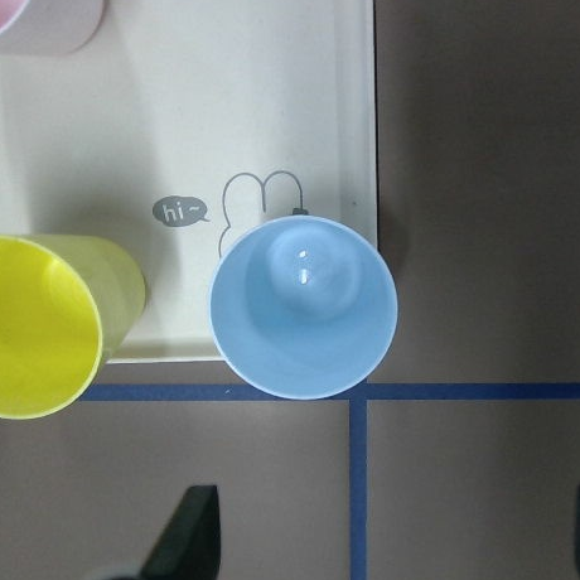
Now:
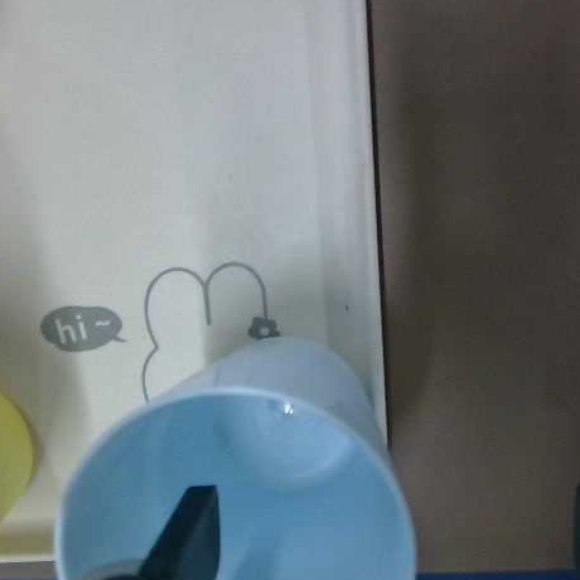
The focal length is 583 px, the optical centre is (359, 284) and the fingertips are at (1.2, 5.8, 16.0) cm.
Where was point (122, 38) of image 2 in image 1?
[215, 19]
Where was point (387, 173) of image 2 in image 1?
[383, 116]
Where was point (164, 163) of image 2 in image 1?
[239, 102]
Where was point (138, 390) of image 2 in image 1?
[215, 253]
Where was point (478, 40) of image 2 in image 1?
[443, 32]
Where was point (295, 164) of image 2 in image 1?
[324, 107]
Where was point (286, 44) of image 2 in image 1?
[321, 29]
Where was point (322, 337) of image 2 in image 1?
[337, 222]
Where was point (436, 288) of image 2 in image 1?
[413, 193]
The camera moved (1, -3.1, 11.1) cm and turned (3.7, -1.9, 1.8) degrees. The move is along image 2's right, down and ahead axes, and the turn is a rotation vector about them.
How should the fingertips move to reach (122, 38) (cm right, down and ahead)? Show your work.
Match in image 1: (215, 19)
Lens distortion: small
With the camera's turn undone = (215, 19) rotated by (-3.7, 1.9, -1.8) degrees = (231, 69)
Disparity in x = 231 - 122 = 109 px
Pixels from centre = 231 - 359 = -128 px
Depth = (focal length * move right - pixels from centre * move ahead) / disparity = (583 * 1 - (-128) * 11.1) / 109 = (583 - (-1420.8)) / 109 = 2003.8 / 109 = 18.4 cm
Right of the camera = (x - centre x) * depth / focal length = (122 - 359) * 18.4 / 583 = -7.5 cm
Down from the camera = (y - centre y) * depth / focal length = (38 - 284) * 18.4 / 583 = -7.8 cm
Offset = (right, down, depth) - fingertips = (-7.5, -7.8, 18.4) - (1.2, 5.8, 16.0) = (-8.7, -13.6, 2.4) cm
Would closing now pinch that exact spot? no
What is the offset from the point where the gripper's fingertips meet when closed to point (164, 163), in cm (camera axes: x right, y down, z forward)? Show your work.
Match in image 1: (239, 102)
Lens distortion: small
With the camera's turn undone = (239, 102) rotated by (-3.7, 1.9, -1.8) degrees = (256, 147)
Disparity in x = 256 - 164 = 92 px
Pixels from centre = 256 - 359 = -103 px
Depth = (focal length * move right - pixels from centre * move ahead) / disparity = (583 * 1 - (-103) * 11.1) / 92 = (583 - (-1143.3)) / 92 = 1726.3 / 92 = 18.8 cm
Right of the camera = (x - centre x) * depth / focal length = (164 - 359) * 18.8 / 583 = -6.3 cm
Down from the camera = (y - centre y) * depth / focal length = (163 - 284) * 18.8 / 583 = -3.9 cm
Offset = (right, down, depth) - fingertips = (-6.3, -3.9, 18.8) - (1.2, 5.8, 16.0) = (-7.5, -9.7, 2.8) cm
Would closing now pinch that exact spot? no
